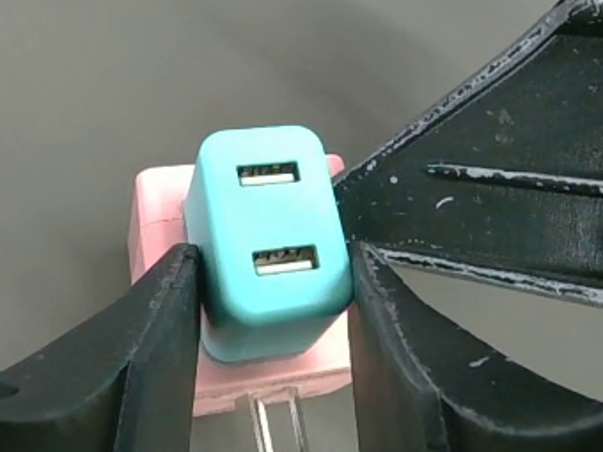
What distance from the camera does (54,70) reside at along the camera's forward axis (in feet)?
0.802

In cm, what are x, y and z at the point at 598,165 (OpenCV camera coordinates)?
(6.4, -1.3, 15.2)

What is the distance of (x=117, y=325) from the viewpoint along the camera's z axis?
9.9 centimetres

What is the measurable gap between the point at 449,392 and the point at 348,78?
21.6 cm

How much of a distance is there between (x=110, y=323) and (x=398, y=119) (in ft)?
0.647

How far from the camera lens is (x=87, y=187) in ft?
0.765

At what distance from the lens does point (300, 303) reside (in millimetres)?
129

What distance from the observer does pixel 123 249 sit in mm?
229

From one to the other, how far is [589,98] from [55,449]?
134mm

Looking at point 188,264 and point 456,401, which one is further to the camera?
point 188,264

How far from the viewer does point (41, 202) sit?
22.7cm

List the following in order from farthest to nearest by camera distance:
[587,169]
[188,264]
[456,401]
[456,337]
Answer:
[587,169] > [188,264] > [456,337] > [456,401]

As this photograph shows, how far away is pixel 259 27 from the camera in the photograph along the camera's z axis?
0.275m

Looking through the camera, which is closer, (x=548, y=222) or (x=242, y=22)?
(x=548, y=222)

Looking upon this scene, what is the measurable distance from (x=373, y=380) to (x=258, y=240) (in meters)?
0.035

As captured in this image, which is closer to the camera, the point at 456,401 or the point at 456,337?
the point at 456,401

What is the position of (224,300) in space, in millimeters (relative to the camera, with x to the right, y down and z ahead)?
(-14, 13, 127)

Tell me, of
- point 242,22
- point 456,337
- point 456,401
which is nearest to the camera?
point 456,401

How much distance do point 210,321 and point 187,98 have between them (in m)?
0.134

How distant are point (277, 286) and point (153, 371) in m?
0.041

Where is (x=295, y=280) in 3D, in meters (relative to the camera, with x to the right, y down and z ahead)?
(-0.001, 0.010, 0.129)

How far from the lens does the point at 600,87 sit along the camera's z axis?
15.0cm

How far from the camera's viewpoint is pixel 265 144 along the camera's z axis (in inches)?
5.37
